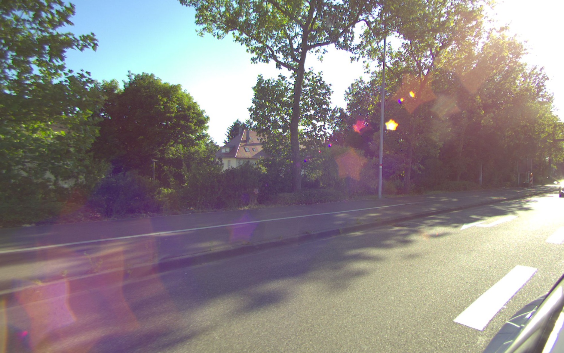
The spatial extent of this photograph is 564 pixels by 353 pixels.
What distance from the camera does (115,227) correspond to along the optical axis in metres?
6.44

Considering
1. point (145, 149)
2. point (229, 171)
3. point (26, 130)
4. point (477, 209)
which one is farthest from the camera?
point (145, 149)

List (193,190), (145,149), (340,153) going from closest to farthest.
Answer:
(193,190)
(340,153)
(145,149)

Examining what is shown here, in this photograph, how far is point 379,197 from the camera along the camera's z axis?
1504cm

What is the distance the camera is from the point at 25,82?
23.3ft

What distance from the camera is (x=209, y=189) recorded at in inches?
408

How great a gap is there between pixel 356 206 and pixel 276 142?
13.3 feet

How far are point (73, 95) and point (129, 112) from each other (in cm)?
2352

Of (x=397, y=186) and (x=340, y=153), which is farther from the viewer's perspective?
(x=397, y=186)

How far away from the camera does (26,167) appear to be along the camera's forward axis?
6628mm

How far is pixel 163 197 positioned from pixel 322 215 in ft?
16.9

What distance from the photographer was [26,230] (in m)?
5.81

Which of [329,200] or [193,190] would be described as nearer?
[193,190]

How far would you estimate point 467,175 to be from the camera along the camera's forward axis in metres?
27.3

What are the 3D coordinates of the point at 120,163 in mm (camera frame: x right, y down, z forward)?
(-14917, -1119, 27248)

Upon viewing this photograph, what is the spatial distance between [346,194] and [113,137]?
23276mm

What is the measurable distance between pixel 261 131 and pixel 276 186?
276 cm

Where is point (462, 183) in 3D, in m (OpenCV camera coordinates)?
(14.34, 0.56, 24.06)

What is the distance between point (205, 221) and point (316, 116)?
8.25 m

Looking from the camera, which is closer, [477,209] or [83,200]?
[83,200]

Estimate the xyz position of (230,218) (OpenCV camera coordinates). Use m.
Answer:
(-1.39, 1.08, 7.96)

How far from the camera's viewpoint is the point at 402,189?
20.3 meters

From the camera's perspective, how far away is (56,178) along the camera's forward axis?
7611 mm
